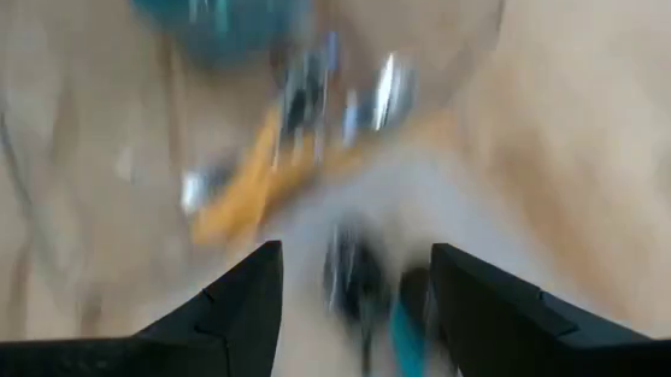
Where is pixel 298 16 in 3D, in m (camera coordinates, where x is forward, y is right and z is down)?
(0.345, -0.033, -0.153)

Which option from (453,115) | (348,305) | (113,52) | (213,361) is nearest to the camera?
(213,361)

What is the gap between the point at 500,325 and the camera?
0.237 feet

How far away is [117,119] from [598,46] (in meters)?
0.395

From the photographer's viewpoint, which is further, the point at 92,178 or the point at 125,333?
the point at 92,178

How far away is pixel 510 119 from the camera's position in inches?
11.00

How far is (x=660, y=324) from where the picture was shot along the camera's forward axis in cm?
21.5

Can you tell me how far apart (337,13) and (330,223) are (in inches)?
7.72

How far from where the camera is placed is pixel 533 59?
0.297m

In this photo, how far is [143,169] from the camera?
312mm

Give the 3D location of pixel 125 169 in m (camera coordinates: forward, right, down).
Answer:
(0.315, -0.172, -0.016)

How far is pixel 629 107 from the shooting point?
10.59 inches

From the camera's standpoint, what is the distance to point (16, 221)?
1.022 feet

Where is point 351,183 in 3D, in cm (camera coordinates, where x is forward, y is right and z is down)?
(27.8, 1.1, -0.3)

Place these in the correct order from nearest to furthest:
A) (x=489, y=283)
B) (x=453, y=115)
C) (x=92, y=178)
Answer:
(x=489, y=283) < (x=453, y=115) < (x=92, y=178)

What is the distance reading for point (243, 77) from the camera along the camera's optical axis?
1.100 feet

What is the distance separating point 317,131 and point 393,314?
0.467ft

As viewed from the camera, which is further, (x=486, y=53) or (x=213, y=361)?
(x=486, y=53)

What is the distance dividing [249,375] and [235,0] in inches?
11.07

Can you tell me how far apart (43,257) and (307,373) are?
22.4 cm

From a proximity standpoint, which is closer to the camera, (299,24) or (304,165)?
(304,165)

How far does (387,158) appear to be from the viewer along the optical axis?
11.09 inches

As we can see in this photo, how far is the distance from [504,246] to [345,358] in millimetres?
120
